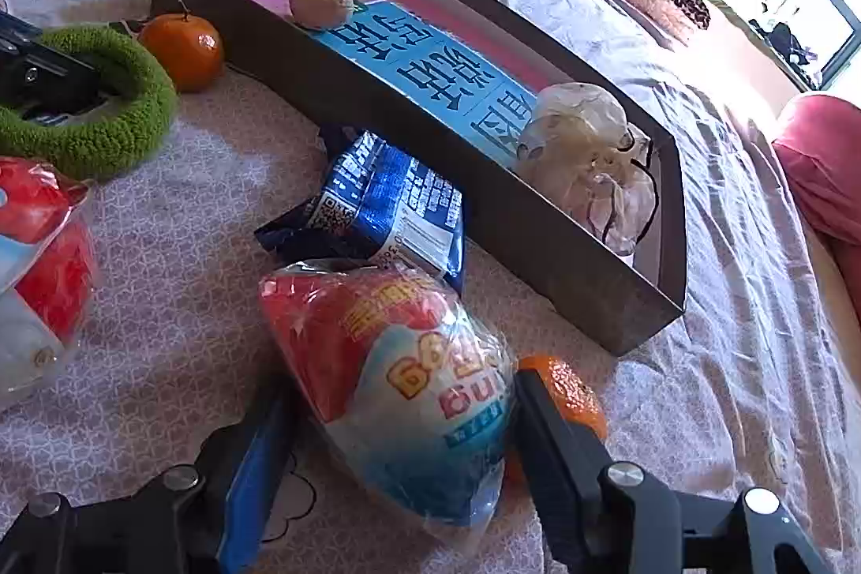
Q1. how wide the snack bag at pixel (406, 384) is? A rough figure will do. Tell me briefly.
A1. My estimate is 5 centimeters.

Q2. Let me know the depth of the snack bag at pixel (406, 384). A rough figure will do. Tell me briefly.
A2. The snack bag at pixel (406, 384) sits about 10 centimeters away.

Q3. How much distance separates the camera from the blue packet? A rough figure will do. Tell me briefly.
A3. About 15 centimeters.

